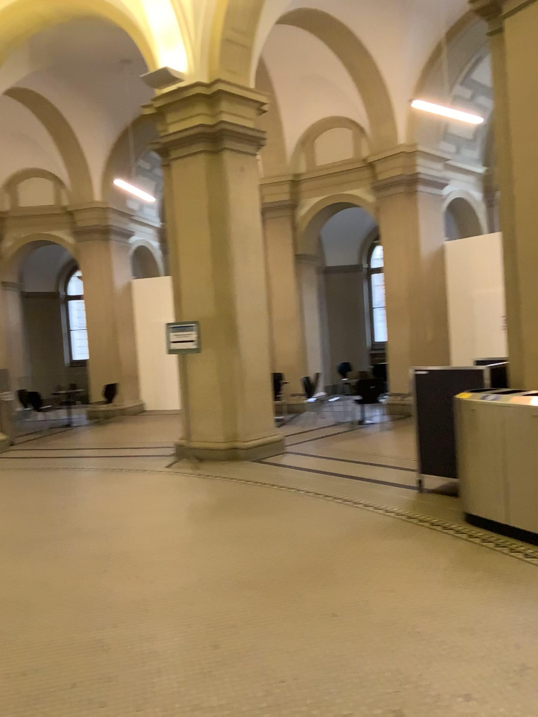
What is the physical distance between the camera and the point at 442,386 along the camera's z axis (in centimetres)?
486

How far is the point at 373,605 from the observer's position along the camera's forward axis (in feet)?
11.0

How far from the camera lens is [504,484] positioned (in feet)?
13.9

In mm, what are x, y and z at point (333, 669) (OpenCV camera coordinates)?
(291, 1439, 2748)

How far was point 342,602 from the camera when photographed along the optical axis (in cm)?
340

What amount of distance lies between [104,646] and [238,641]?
700 mm

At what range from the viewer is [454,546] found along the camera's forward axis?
4.14m

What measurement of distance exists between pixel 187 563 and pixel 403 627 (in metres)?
1.65

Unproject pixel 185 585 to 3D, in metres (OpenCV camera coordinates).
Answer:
(-0.54, 1.44, 3.77)

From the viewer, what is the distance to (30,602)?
145 inches

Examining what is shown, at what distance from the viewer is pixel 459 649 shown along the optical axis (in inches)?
112

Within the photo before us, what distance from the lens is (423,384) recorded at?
16.3 feet

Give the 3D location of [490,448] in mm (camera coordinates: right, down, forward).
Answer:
(1569, 654, 4258)

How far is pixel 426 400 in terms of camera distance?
16.3ft
